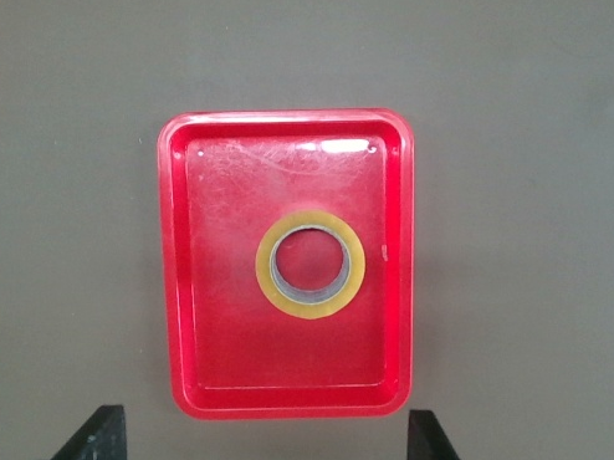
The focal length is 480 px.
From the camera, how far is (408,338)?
525 mm

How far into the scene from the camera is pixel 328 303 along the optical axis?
49.6 cm

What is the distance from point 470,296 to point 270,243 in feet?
0.787

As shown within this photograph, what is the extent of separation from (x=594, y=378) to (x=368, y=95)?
42.3 cm

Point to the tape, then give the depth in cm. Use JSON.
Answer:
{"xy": [310, 264], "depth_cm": 54.2}

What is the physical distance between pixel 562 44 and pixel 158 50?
43.4cm

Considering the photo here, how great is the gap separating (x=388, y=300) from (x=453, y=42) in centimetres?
28.8

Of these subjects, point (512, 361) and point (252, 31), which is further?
point (512, 361)

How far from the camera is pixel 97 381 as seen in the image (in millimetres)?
556

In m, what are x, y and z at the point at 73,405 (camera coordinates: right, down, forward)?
(-0.277, 0.209, 0.558)

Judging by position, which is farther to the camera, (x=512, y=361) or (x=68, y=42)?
(x=512, y=361)

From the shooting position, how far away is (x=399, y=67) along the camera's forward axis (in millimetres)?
523

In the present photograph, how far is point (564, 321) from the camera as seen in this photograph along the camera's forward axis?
55.3cm

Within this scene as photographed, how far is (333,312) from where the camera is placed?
49.7 cm

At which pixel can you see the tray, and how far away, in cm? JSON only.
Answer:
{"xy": [213, 317], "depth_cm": 54.7}

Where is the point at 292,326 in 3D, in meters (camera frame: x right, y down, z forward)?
(-0.016, 0.111, 0.549)

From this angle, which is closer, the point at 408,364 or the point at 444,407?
the point at 408,364

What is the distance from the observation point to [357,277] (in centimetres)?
49.7

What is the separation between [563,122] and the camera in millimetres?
530
